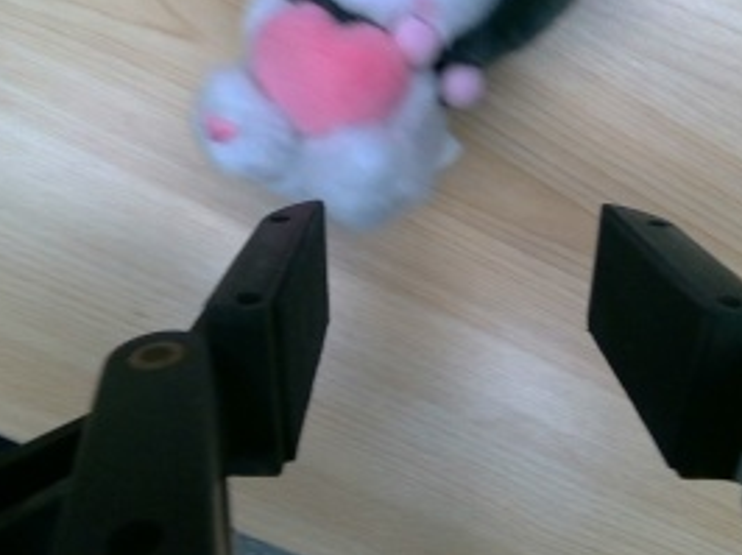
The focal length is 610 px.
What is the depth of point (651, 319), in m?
0.088
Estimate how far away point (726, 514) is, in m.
0.193
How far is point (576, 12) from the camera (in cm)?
16.4
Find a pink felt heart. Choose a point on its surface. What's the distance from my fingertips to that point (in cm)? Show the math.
Where the fingertips would meet: pixel (459, 275), depth ≈ 11.2 cm
Pink felt heart: pixel (327, 68), depth ≈ 11.7 cm
Ahead = object depth - fingertip depth = 11.7 - 11.2 = 0.5 cm
Right of the fingertips ≈ -2.5 cm
Down from the fingertips ≈ -3.9 cm
Distance = sqrt(ahead^2 + right^2 + down^2) = sqrt(0.5^2 + (-2.5)^2 + (-3.9)^2) = 4.7 cm
